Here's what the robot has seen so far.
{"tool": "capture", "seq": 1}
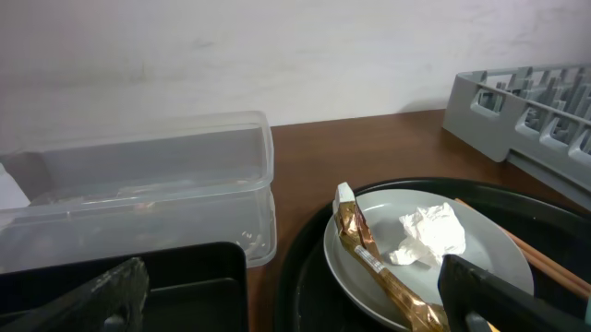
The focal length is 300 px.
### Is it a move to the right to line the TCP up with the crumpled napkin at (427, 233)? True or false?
true

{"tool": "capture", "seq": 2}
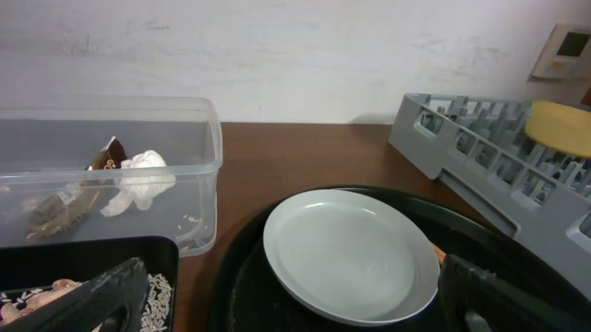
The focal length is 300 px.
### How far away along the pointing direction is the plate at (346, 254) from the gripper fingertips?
19.1 cm forward.

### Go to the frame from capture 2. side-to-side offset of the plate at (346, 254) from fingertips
5.7 cm to the right to line up with the plate at (346, 254).

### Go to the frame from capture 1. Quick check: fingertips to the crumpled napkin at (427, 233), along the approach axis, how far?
16.3 cm in the pointing direction.

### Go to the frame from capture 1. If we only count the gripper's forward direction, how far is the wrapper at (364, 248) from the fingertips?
About 15.3 cm along the axis.

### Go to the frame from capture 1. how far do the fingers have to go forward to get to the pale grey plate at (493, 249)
Around 16.7 cm forward.

